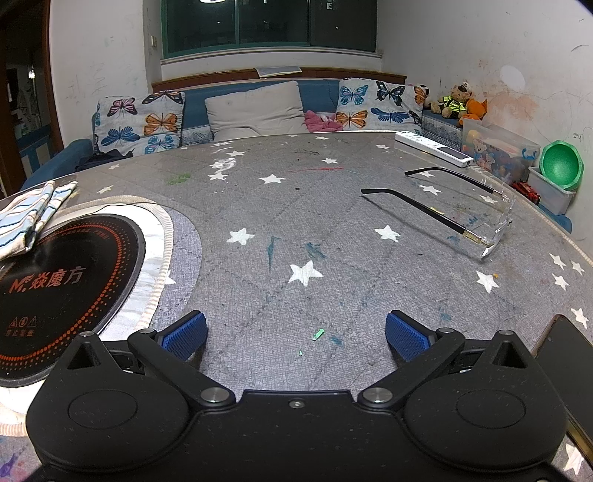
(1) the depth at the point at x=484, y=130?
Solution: Approximately 46.5 in.
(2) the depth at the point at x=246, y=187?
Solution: Approximately 12.2 in.
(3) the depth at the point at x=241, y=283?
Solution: Approximately 7.4 in.
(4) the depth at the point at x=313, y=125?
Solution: Approximately 63.9 in.
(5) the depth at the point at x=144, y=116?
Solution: Approximately 53.5 in.
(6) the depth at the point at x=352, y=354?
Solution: Approximately 5.7 in.
